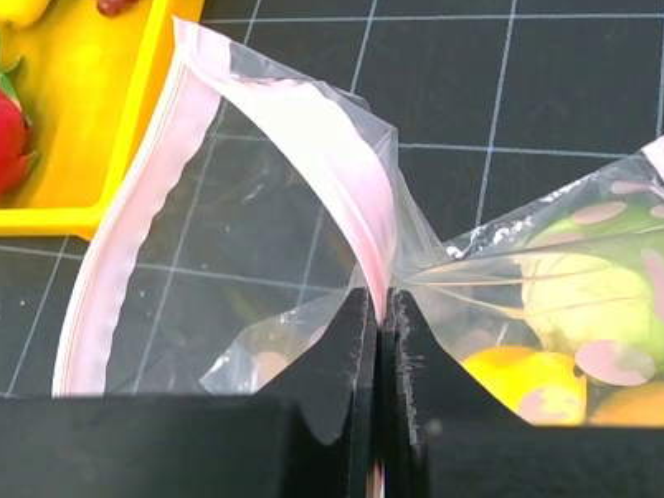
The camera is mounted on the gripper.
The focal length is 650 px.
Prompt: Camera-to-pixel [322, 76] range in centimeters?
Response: 49.0

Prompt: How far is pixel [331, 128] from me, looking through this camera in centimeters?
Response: 13.6

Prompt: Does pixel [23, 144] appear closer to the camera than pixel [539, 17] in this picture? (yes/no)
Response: no

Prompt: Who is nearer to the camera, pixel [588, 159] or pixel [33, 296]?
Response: pixel [588, 159]

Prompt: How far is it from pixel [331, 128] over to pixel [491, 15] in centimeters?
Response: 37.0

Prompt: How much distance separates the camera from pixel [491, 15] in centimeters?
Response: 45.7

